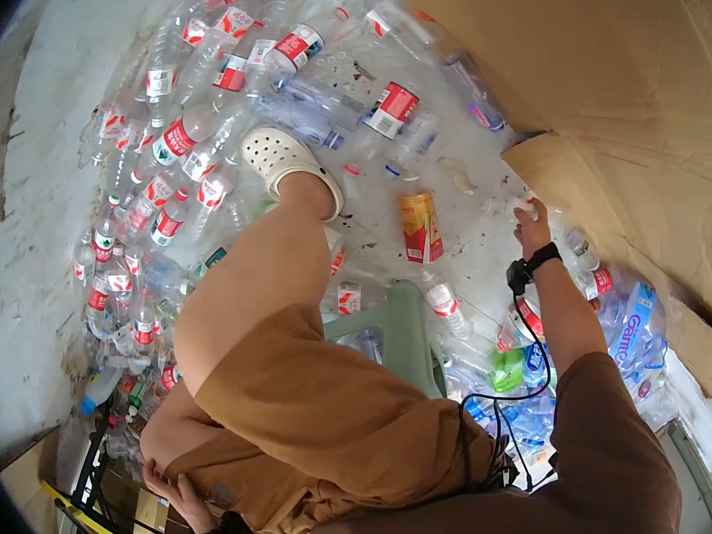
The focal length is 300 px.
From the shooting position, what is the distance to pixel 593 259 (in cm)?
58.3

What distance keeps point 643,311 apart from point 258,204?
0.949 m

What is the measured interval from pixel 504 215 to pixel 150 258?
2.828 ft

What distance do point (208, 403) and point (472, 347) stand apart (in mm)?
725

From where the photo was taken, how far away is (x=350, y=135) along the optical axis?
19.50 inches

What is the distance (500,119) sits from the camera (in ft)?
1.487

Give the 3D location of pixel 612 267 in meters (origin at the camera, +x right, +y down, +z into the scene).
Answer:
(0.705, 0.009, 0.593)

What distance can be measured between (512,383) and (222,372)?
882 mm

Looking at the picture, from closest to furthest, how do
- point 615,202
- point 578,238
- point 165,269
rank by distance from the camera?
point 615,202, point 578,238, point 165,269

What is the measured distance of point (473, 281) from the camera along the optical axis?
26.51 inches

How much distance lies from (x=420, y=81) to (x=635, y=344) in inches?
32.16

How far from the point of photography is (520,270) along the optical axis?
1.423ft

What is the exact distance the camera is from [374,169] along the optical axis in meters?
0.544

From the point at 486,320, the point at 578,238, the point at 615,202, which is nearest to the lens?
the point at 615,202

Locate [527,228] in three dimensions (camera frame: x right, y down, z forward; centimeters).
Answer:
(30.3, -6.8, 46.0)

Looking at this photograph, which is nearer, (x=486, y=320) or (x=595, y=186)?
(x=595, y=186)

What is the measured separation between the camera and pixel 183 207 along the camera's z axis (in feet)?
1.871

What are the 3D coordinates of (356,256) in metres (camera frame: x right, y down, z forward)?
(0.001, -0.022, 0.642)

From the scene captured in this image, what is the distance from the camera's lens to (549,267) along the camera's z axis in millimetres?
394

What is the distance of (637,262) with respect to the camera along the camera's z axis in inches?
18.94

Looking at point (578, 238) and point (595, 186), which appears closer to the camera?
point (595, 186)

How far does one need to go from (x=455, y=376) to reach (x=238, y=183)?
0.771 metres
